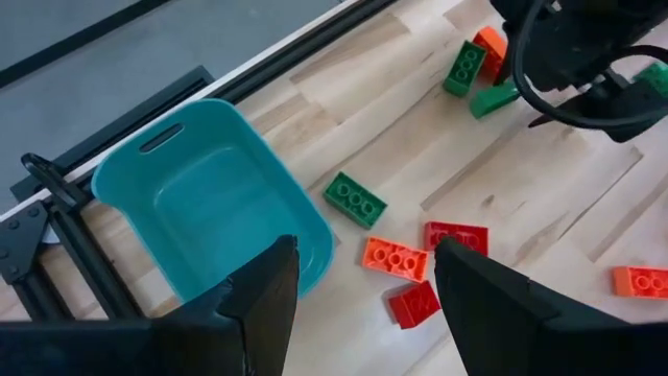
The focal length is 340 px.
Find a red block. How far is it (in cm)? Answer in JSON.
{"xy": [413, 306], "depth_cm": 33.6}
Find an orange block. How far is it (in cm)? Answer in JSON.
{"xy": [390, 257], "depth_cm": 35.2}
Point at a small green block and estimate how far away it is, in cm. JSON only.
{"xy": [493, 98], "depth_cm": 39.1}
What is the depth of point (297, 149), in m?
0.395
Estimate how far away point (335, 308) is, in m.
0.352
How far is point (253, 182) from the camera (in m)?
0.377
